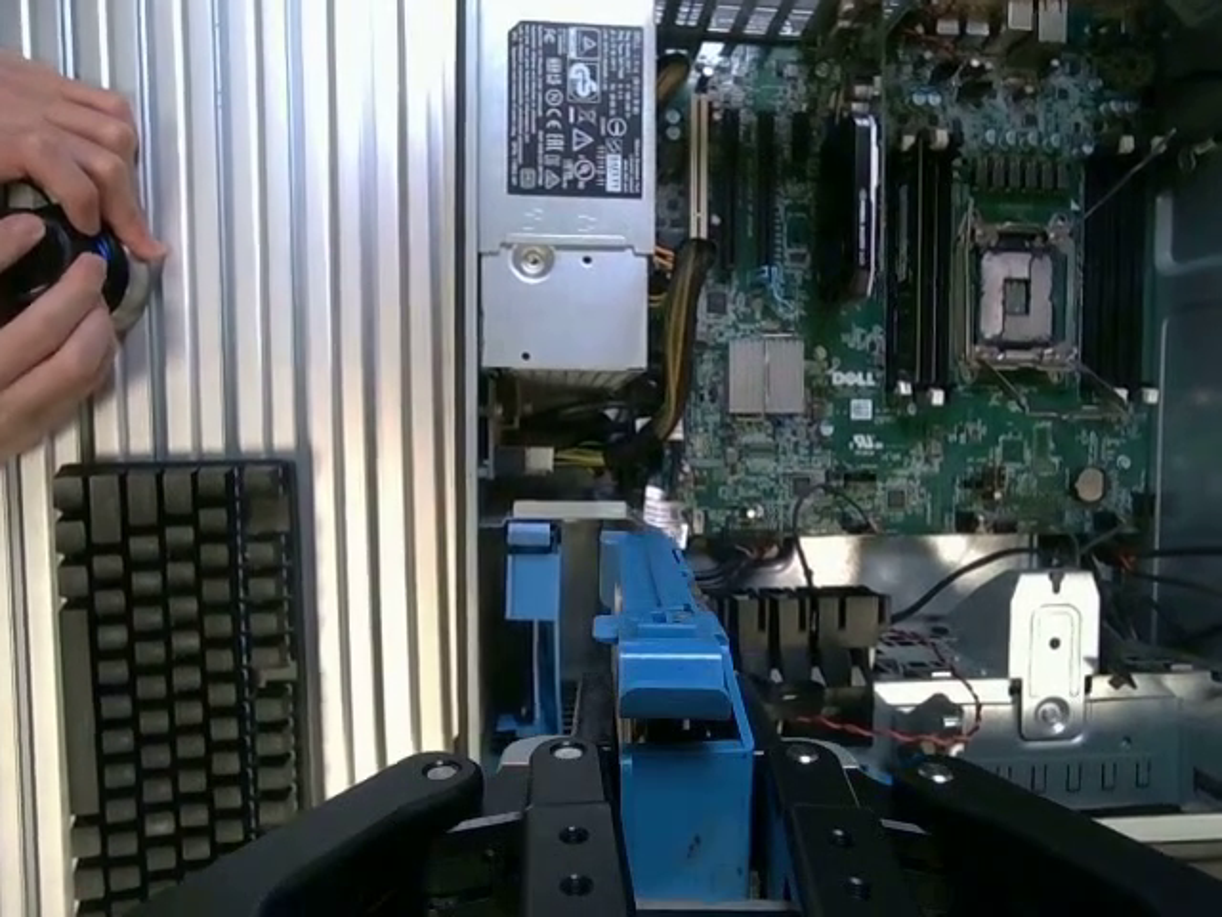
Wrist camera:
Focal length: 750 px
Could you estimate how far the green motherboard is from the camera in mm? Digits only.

432

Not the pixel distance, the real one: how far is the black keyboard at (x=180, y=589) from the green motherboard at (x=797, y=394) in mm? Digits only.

361

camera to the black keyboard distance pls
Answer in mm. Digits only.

410

